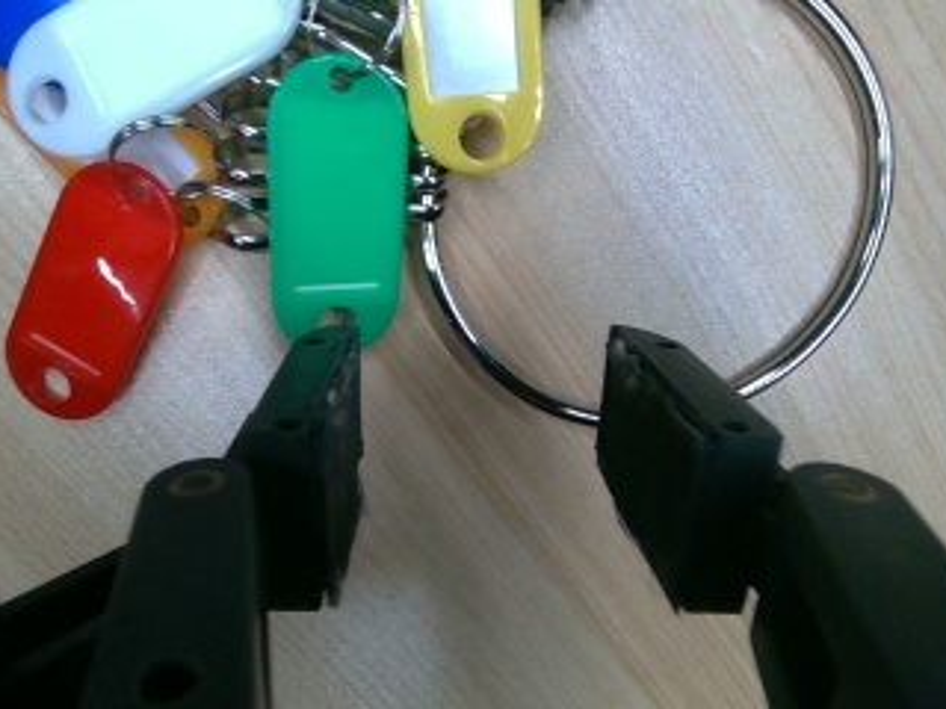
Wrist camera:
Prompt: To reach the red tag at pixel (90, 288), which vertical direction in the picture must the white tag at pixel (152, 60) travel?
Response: Down

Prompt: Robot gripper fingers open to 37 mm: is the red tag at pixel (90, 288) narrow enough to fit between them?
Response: Yes

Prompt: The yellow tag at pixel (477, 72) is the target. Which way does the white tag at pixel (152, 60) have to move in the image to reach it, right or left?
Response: Right

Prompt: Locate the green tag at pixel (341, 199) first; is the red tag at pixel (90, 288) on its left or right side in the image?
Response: Left

